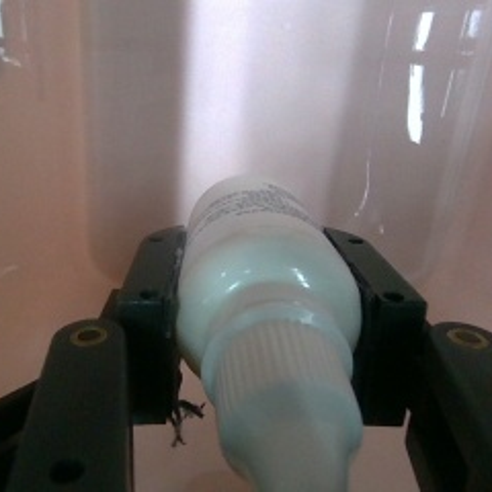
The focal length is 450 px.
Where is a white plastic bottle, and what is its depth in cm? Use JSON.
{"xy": [269, 320], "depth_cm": 6.6}
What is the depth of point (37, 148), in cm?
16.6
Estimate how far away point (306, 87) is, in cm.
15.8
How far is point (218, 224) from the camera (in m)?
0.08
